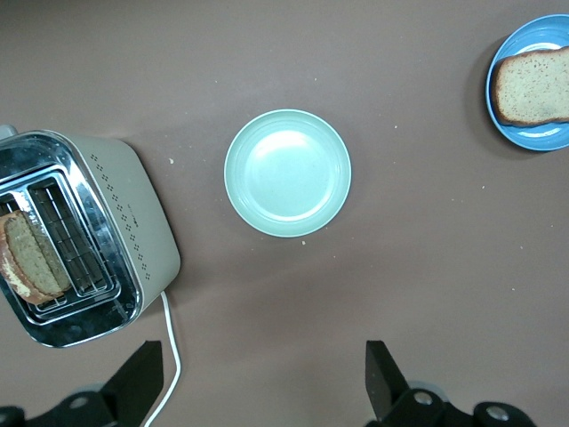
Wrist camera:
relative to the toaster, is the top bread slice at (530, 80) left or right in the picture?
right
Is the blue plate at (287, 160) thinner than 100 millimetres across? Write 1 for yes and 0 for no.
0
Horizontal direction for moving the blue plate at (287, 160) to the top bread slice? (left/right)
right
